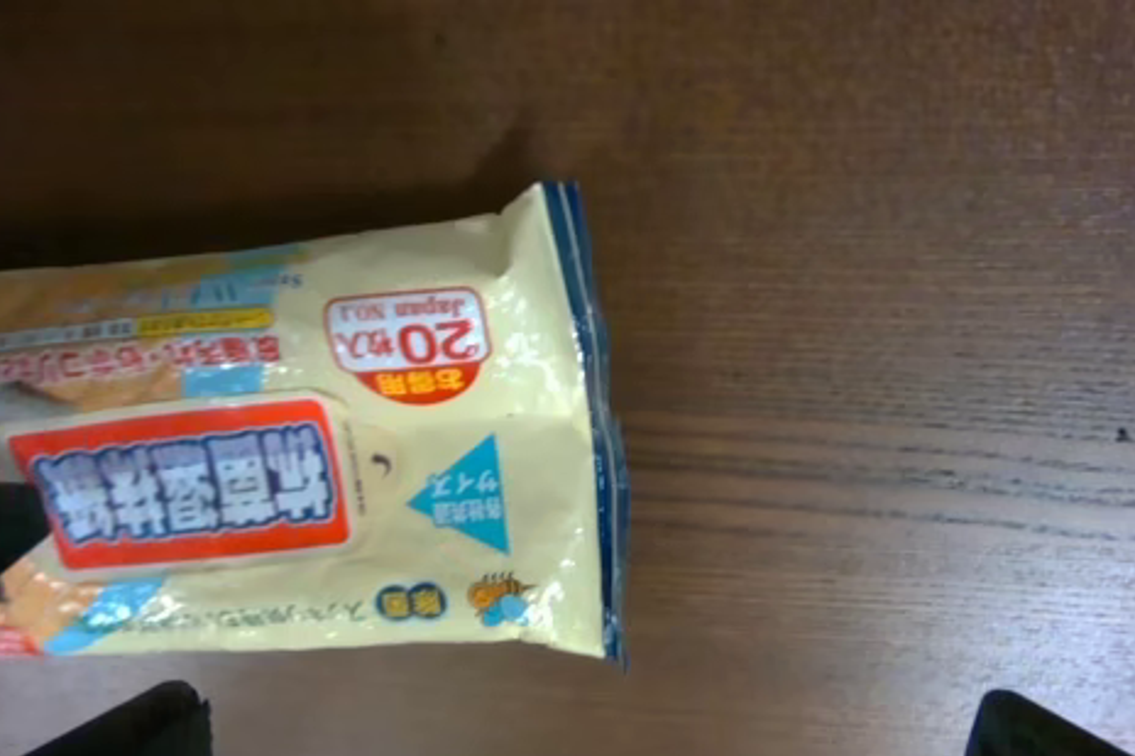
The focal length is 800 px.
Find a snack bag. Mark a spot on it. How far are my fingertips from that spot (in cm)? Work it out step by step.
Where the fingertips would meet: at (583, 728), depth ~ 9.5 cm
Snack bag: at (302, 424), depth ~ 20.7 cm
Forward = object depth - fingertip depth = 20.7 - 9.5 = 11.2 cm
Right of the fingertips ~ -7.4 cm
Down from the fingertips ~ -3.8 cm
Distance = sqrt(forward**2 + right**2 + down**2) = sqrt(11.2**2 + (-7.4)**2 + (-3.8)**2) = 14.0 cm
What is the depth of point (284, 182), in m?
0.215
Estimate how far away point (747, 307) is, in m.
0.209
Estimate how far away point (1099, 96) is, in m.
0.180
